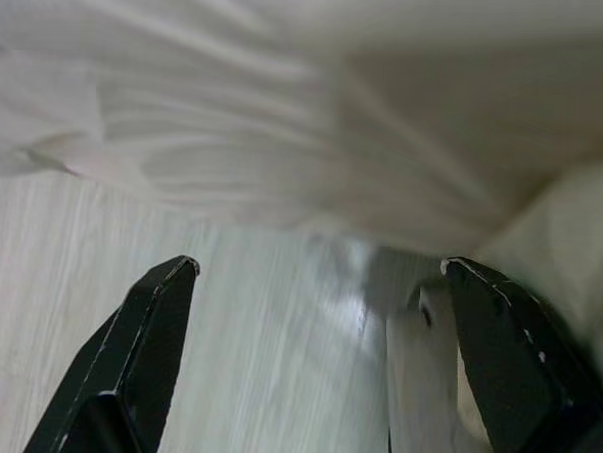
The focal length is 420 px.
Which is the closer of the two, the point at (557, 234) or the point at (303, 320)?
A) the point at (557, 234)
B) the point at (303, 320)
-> A
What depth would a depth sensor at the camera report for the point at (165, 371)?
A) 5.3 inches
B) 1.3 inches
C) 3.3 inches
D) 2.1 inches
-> C
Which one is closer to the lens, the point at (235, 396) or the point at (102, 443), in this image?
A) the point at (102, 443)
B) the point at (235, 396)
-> A
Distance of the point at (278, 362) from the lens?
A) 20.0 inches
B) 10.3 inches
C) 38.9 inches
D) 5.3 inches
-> A
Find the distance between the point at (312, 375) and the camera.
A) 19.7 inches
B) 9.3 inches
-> A
